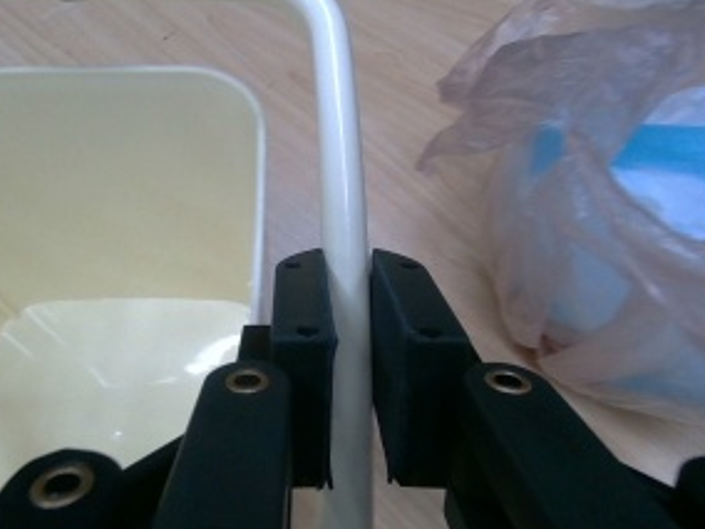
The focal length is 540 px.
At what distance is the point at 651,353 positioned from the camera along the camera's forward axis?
0.626ft

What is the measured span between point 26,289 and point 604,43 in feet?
0.87

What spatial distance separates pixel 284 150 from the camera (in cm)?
33.2

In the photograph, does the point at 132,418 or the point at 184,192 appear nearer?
the point at 184,192

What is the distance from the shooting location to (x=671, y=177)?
0.21 meters

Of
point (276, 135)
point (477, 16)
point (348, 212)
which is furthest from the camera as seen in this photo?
point (477, 16)

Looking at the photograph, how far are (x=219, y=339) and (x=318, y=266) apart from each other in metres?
0.18

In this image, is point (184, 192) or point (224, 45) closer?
point (184, 192)

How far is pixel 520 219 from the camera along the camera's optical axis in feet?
0.69

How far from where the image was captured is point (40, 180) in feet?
0.66

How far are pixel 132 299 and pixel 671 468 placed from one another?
26.3cm

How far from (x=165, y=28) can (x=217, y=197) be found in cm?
24.7

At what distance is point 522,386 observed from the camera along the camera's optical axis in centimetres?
7.4

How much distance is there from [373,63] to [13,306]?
27.4cm

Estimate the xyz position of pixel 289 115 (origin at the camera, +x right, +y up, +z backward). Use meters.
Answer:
(-0.042, 0.096, -0.348)

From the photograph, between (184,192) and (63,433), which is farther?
(63,433)

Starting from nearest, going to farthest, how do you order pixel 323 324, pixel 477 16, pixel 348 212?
pixel 323 324 → pixel 348 212 → pixel 477 16

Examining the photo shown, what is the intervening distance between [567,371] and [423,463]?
0.17 m

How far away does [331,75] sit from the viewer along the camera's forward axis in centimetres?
11.7

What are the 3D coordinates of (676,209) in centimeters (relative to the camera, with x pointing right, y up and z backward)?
(11.3, 1.9, -20.3)

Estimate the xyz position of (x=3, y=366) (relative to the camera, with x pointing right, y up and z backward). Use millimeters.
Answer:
(-173, -51, -249)

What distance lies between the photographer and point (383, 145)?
33.9 centimetres

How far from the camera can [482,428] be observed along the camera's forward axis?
67mm
